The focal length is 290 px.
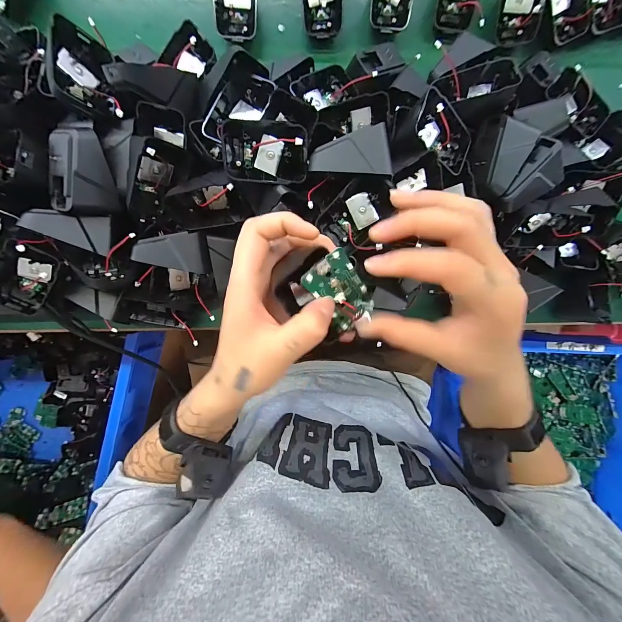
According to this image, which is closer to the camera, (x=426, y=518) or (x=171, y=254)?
(x=426, y=518)

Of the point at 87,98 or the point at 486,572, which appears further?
the point at 87,98

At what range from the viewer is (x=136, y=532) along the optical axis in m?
0.229

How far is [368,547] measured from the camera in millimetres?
196

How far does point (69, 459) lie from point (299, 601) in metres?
0.711

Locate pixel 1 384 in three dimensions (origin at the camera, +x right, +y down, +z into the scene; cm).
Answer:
(-67.9, 16.1, 64.0)

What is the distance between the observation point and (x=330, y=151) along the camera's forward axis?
232mm

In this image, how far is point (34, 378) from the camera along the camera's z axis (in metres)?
0.645

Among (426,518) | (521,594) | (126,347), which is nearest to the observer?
(521,594)

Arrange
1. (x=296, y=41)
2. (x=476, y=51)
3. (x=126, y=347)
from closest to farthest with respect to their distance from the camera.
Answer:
1. (x=476, y=51)
2. (x=296, y=41)
3. (x=126, y=347)

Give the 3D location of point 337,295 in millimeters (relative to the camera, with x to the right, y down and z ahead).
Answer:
(17, -10, 193)

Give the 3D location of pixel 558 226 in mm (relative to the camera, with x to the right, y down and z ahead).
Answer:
(249, -85, 295)

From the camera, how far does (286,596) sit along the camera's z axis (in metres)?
0.159

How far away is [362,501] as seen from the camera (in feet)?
0.743

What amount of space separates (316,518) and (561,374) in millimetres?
624

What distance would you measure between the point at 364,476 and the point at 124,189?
329mm

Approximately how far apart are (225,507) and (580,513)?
0.949 feet

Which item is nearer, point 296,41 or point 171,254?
point 171,254

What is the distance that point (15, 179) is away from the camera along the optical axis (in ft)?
0.756

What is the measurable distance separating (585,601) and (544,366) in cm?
52.6

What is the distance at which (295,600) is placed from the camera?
0.156 m

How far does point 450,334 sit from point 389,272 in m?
0.059

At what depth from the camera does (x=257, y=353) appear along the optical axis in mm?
182
